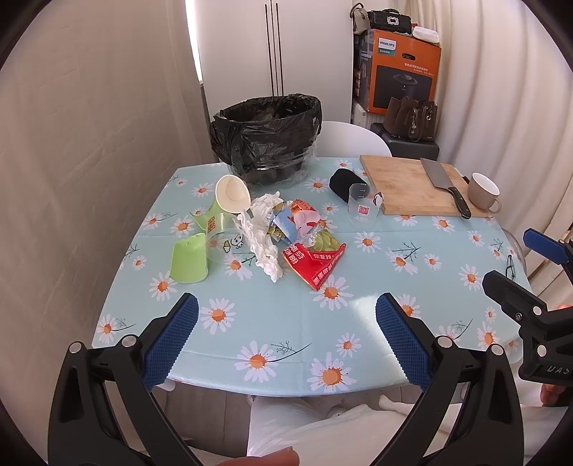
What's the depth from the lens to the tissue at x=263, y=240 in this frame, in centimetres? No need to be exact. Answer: Roughly 38 cm.
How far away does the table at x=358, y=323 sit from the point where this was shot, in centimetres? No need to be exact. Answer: Somewhere near 30 cm.
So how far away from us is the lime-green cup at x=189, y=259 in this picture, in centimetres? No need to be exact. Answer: About 37 cm from the camera.
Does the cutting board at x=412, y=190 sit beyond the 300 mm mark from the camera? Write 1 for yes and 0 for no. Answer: 1
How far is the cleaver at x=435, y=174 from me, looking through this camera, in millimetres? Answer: Somewhere near 529 mm.
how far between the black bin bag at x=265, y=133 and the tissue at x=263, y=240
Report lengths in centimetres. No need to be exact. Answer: About 20 cm, straight-line.
